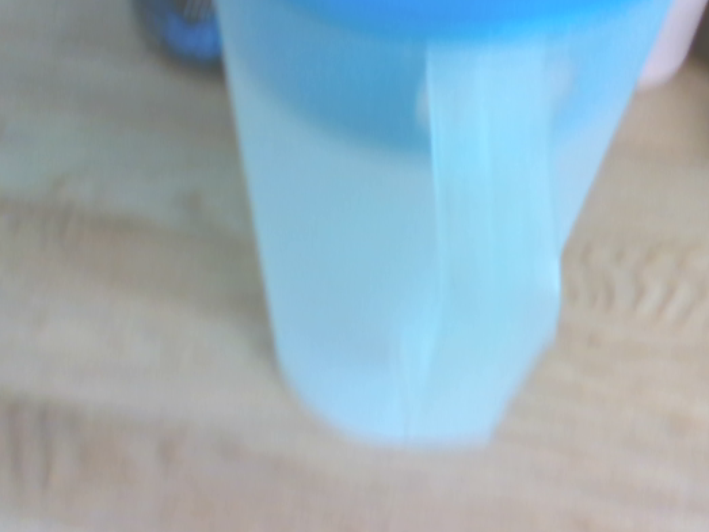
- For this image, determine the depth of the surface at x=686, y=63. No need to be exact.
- 0.46 metres
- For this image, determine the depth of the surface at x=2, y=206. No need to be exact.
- 0.40 metres
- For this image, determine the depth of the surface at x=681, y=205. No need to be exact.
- 0.41 metres
